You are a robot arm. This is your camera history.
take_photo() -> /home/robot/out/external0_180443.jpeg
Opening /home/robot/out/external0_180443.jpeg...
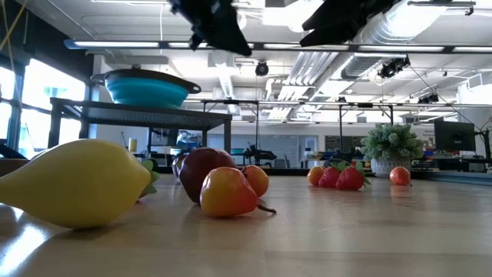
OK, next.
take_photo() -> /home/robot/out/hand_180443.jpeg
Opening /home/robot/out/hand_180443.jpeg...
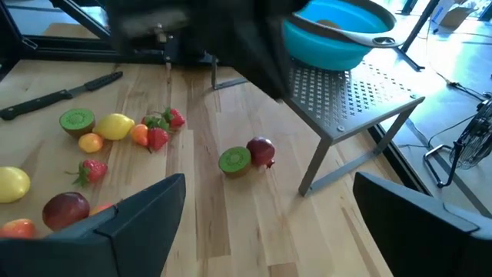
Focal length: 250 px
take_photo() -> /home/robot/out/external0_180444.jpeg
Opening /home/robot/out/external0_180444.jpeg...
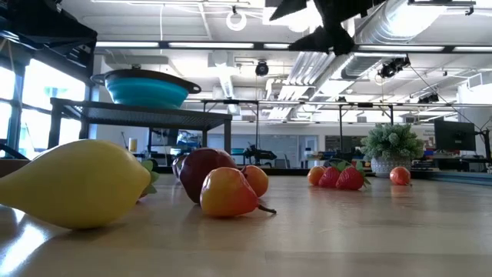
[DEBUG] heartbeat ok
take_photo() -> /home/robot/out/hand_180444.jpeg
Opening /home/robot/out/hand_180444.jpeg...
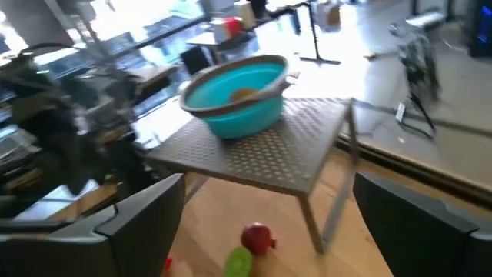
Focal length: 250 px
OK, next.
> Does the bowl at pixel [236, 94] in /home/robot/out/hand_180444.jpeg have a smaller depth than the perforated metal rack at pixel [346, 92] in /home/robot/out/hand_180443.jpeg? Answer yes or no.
No
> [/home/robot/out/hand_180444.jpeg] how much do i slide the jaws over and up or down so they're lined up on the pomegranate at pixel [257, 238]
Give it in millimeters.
Left 1 millimeter; down 208 millimeters
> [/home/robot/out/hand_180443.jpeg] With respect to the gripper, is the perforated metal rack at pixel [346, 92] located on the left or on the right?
Right
